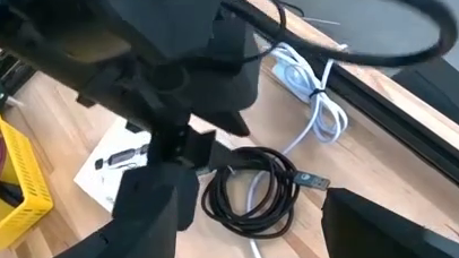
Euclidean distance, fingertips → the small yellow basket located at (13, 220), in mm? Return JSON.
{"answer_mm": 412}

